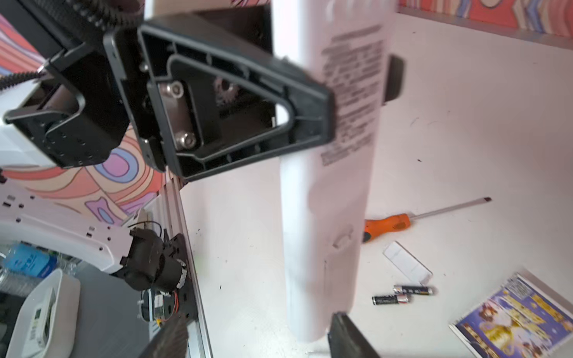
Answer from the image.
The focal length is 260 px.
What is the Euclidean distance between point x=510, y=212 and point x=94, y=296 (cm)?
85cm
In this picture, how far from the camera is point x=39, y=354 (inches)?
21in
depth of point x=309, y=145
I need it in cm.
9cm
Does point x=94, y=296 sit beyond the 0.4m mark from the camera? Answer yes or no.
yes
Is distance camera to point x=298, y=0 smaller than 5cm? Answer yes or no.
no
